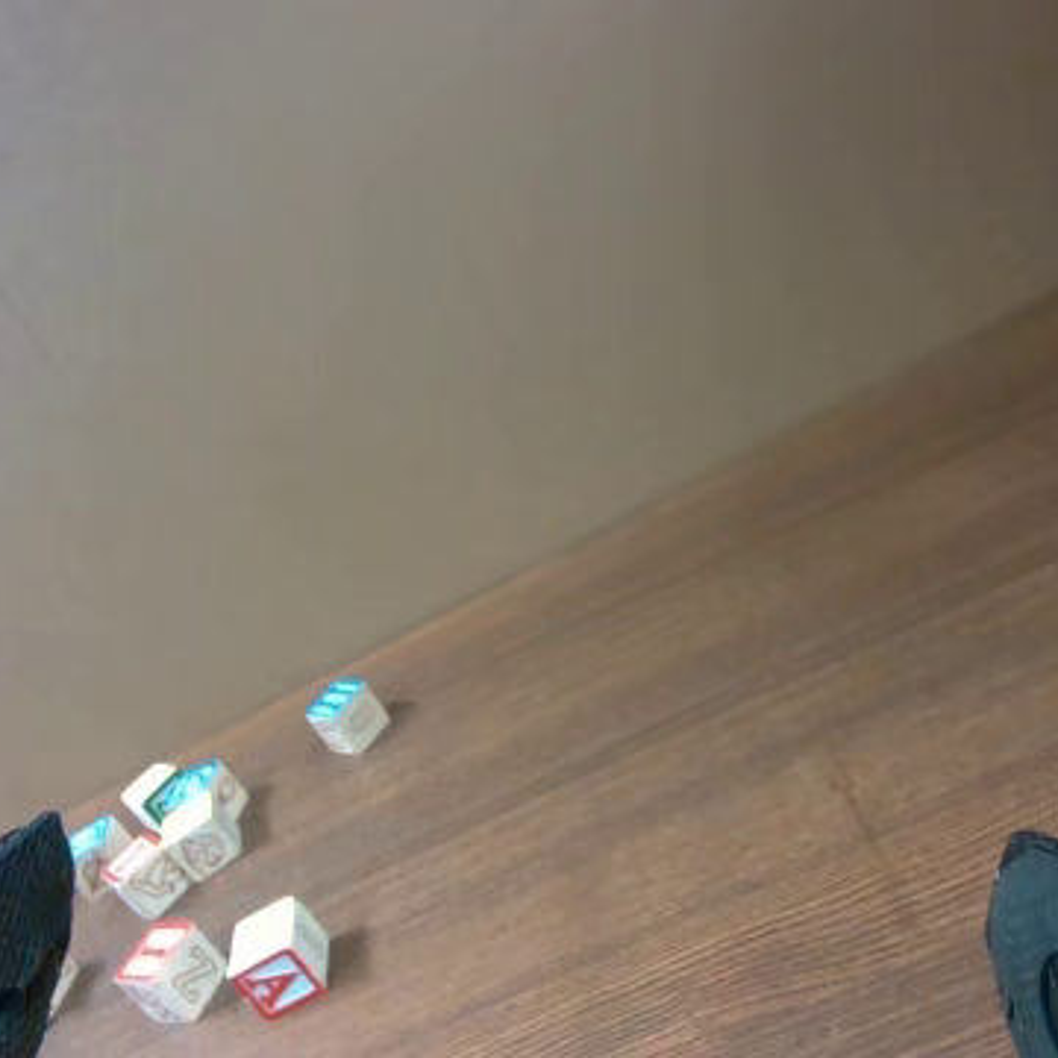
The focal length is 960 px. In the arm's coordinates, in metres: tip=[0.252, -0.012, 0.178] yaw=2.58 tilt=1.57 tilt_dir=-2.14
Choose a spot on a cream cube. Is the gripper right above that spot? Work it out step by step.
Cream cube: at (171, 974)
Where the gripper would land: below the image
Offset right in the image: about -0.262 m
Offset up in the image: about 0.217 m
Image right, in the arm's axes = (cos(yaw), sin(yaw)) = (cos(2.58), sin(2.58)) = (-0.846, 0.533)
Image up, in the arm's axes = (-sin(yaw), cos(yaw)) = (-0.533, -0.846)
Move = offset right * image right + offset up * image up = -0.262 * (-0.846, 0.533) + 0.217 * (-0.533, -0.846) = (0.106, -0.323) m
Goal = tip + move = (0.252, -0.012) + (0.106, -0.323) = (0.358, -0.335) m
Distance to move = sqrt(0.106^2 + (-0.323)^2) = 0.340 m
Lined up (within 0.02 m)? 0.340 >= 0.02, so no
